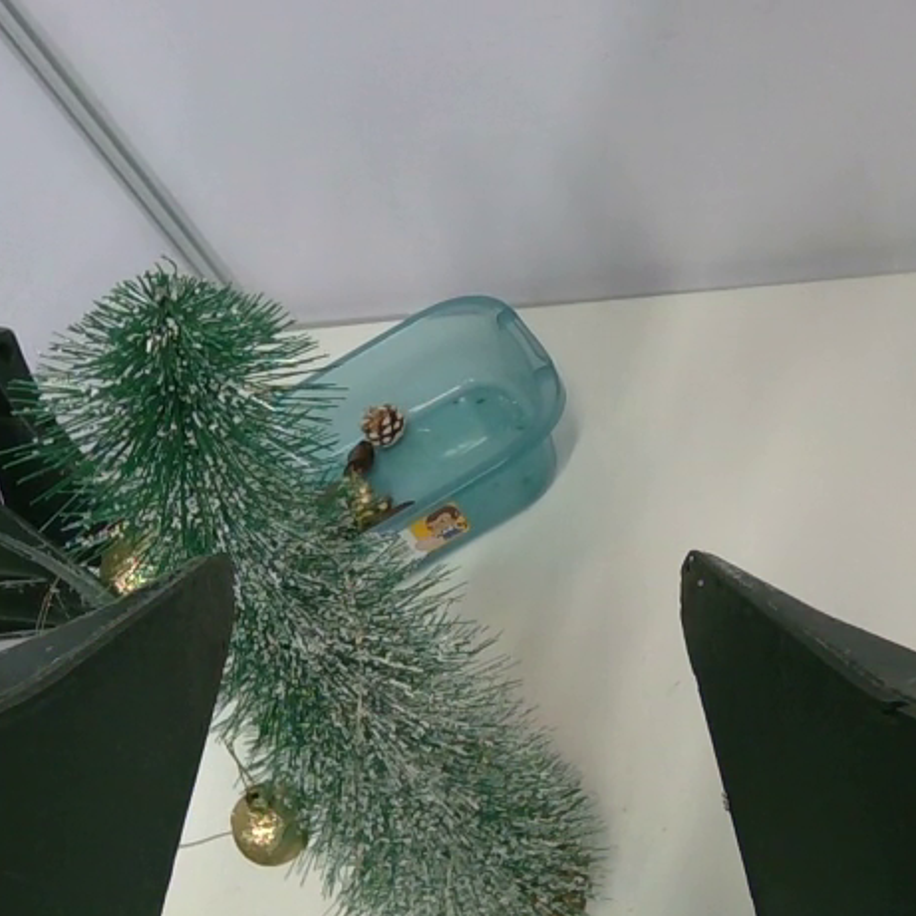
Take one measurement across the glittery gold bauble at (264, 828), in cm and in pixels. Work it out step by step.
True span ~ 3.7 cm
Opposite edges: (241, 799), (290, 861)
Span in the image = sqrt((290 - 241)**2 + (861 - 799)**2) = 79 px
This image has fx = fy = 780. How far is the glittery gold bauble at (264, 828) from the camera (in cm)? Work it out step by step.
Distance = focal length * true span / span in the image = 780 * 3.7 / 79 = 36.5 cm
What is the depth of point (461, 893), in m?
0.332
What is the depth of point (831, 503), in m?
0.525
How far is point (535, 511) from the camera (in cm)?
63.9
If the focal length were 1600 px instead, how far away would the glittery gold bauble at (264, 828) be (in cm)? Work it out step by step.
Distance = focal length * true span / span in the image = 1600 * 3.7 / 79 = 74.9 cm
